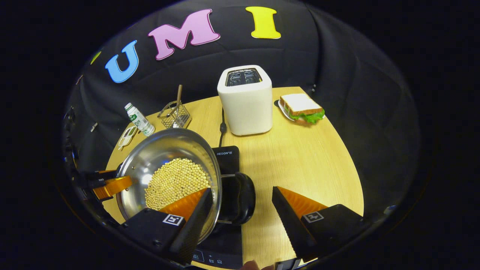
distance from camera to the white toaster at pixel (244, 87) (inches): 8.6
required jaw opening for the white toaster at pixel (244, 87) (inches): 4.3
